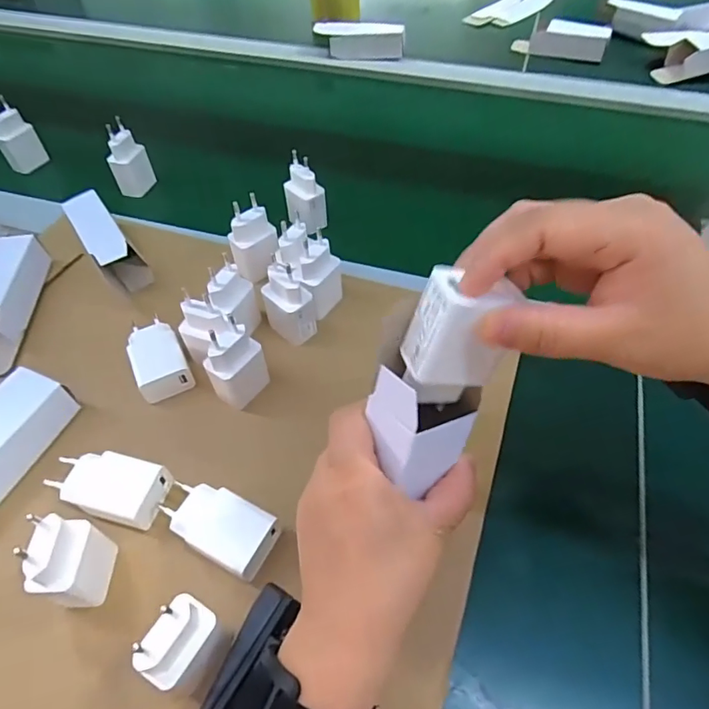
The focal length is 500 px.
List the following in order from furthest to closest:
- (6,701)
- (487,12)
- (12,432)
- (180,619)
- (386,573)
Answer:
(487,12) → (12,432) → (6,701) → (180,619) → (386,573)

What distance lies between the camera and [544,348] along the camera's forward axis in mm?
194

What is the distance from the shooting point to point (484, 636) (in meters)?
0.296

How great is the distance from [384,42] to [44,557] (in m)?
0.789

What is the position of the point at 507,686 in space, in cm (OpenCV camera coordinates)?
(8.6, 18.6, 28.2)

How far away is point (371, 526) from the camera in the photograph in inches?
8.85

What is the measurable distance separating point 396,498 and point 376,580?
3.6cm

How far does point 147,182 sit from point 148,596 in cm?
46.2

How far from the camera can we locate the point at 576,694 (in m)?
0.277

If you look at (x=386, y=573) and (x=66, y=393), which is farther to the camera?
(x=66, y=393)

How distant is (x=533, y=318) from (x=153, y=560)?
0.279 meters

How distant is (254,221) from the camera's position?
440 millimetres

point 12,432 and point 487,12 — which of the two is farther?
point 487,12

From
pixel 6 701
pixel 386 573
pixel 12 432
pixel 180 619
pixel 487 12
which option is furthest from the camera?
pixel 487 12

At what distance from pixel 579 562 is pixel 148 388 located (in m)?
0.324

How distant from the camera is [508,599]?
1.001 ft

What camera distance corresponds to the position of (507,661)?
0.947ft

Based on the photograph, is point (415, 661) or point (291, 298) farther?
point (291, 298)

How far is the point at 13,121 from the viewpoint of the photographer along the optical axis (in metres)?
0.591

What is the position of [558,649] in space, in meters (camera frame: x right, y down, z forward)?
(0.117, 0.170, 0.289)

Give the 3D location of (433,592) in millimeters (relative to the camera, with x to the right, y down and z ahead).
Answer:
(49, 147, 310)

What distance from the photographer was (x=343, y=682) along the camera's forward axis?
8.37 inches

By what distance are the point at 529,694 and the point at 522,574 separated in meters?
0.063
